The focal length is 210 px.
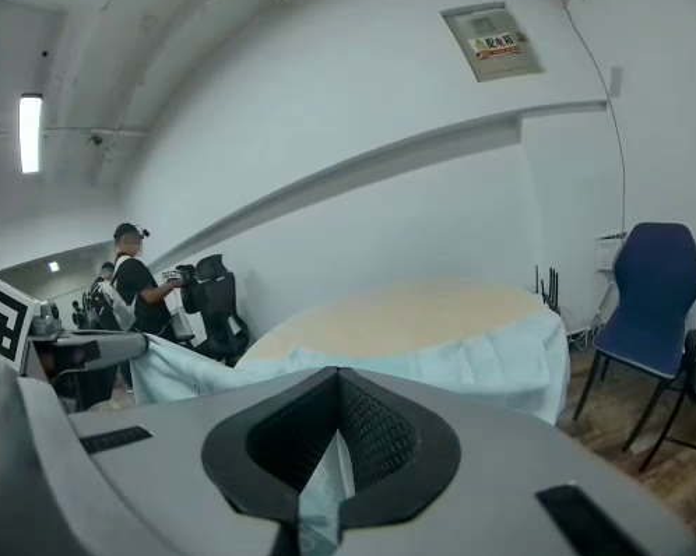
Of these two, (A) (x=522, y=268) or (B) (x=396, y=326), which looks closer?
(B) (x=396, y=326)

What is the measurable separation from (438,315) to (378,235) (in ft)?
2.689

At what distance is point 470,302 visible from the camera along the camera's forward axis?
0.616 metres

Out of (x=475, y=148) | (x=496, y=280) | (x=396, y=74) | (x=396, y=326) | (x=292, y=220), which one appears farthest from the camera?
(x=292, y=220)

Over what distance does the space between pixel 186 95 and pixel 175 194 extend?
3.328 feet

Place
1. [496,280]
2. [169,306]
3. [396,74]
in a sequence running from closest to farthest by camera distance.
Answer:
[396,74] → [496,280] → [169,306]

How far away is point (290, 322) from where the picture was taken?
37.15 inches

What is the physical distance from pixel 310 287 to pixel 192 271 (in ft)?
3.217

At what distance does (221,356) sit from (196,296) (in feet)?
1.826

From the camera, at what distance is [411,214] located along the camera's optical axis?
48.09 inches

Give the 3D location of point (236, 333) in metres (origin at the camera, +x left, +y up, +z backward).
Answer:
(0.954, -0.487, -1.681)

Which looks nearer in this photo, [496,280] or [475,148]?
[475,148]

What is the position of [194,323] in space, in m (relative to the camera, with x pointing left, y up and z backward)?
(2.005, -0.627, -2.406)

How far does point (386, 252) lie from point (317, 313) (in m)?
0.640

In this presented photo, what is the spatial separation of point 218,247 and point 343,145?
62.49 inches

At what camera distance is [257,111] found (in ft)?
3.810

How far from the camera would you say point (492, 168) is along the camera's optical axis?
3.194ft

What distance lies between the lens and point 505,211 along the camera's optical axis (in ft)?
3.352

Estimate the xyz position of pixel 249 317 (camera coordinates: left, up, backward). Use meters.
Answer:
(0.996, -0.414, -2.019)

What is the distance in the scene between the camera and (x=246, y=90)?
112.5 cm

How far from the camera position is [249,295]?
192.4 centimetres

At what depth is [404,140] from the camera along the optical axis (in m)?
0.995

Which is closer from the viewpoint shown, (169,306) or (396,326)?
(396,326)
